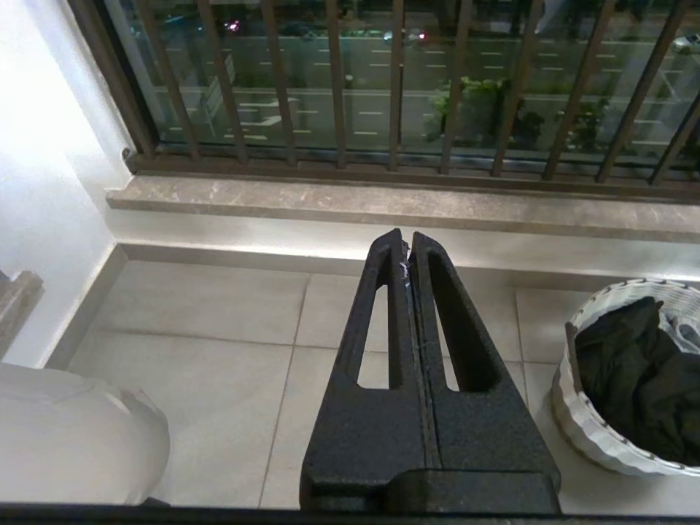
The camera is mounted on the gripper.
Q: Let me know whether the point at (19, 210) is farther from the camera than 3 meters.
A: No.
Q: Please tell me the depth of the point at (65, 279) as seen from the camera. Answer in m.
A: 1.24 meters.
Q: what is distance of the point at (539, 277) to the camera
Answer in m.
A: 1.31 meters.
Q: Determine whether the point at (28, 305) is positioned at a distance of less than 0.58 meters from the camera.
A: No.
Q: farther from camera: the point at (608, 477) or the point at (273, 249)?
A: The point at (273, 249).
